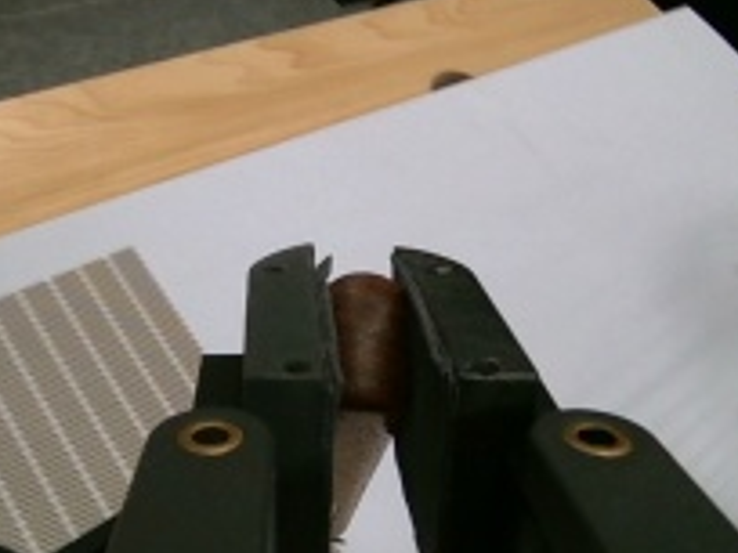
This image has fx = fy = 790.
Am I right that point (x=392, y=543) is closer to the camera than point (x=381, y=200), or not? Format: JSON -> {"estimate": true}
Compared with point (x=627, y=146), is point (x=113, y=377) closer to the camera? Format: JSON -> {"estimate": true}
Is point (x=229, y=334) in front of point (x=81, y=142), as seen from the camera? Format: JSON -> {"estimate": true}
How far is point (x=356, y=193) from me, looking through this camera (cm)? Format: JSON -> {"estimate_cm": 38.1}
Find the distance between point (x=81, y=142) and point (x=356, y=193). Use cm. Format: JSON -> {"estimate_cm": 13.3}
Not the pixel distance, the real one: how far is point (x=113, y=377) from point (x=392, y=543) (cm)? Format: JSON -> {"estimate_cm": 12.0}
